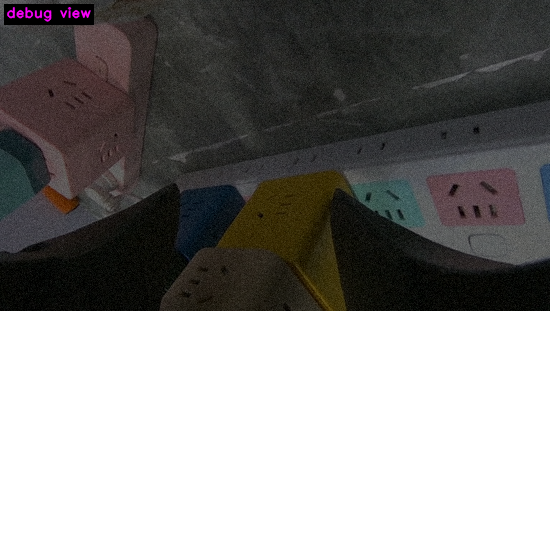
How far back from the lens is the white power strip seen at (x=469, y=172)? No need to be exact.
0.14 meters
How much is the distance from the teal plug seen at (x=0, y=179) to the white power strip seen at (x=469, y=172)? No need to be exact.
0.23 meters
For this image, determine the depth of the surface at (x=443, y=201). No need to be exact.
0.15 meters
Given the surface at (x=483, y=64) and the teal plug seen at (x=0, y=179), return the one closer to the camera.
the surface at (x=483, y=64)
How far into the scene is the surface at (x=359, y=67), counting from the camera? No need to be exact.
0.16 meters
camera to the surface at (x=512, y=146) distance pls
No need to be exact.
0.12 meters
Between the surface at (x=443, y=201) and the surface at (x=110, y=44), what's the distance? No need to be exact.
0.21 meters
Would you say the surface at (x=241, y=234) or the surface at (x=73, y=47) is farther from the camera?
the surface at (x=73, y=47)
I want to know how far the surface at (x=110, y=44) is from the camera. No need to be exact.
0.19 meters
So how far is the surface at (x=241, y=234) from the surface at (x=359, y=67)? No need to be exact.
0.10 meters
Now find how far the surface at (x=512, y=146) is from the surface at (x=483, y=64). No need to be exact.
0.04 meters
